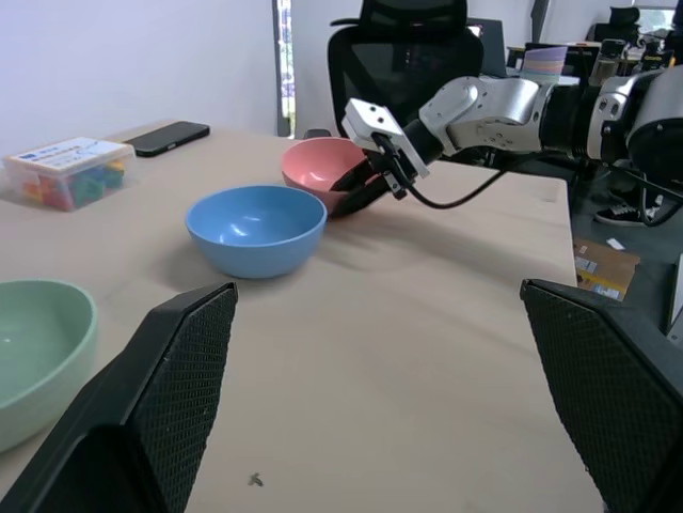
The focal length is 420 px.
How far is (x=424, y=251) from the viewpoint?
1.490ft

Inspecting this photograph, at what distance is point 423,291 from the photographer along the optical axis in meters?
0.393

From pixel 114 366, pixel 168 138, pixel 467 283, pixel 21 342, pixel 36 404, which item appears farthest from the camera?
pixel 168 138

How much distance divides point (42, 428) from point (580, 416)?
0.279 m

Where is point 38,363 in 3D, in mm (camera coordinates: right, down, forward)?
(-207, 71, 286)

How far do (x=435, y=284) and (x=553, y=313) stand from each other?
12.46 inches

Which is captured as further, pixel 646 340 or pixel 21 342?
pixel 21 342

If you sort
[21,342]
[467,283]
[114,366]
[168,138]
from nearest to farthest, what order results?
1. [114,366]
2. [21,342]
3. [467,283]
4. [168,138]

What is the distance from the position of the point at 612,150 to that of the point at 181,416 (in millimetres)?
375

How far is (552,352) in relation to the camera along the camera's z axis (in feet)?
0.295

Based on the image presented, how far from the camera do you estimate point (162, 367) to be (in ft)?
0.208

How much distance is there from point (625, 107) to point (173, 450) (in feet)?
1.248

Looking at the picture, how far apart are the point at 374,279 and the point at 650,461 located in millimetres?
350

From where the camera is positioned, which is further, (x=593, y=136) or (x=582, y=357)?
(x=593, y=136)

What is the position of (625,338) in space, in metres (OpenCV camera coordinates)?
(0.046, 0.013, 0.067)

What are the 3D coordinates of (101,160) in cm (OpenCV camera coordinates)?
(-31.2, -12.9, 54.5)

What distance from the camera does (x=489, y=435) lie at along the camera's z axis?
263 millimetres

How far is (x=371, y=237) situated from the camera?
1.575 feet

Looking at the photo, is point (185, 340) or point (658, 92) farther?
point (658, 92)

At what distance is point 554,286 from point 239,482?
210 mm

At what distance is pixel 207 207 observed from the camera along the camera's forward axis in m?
0.416

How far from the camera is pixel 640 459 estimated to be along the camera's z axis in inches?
2.49

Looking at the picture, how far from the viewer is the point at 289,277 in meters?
0.410
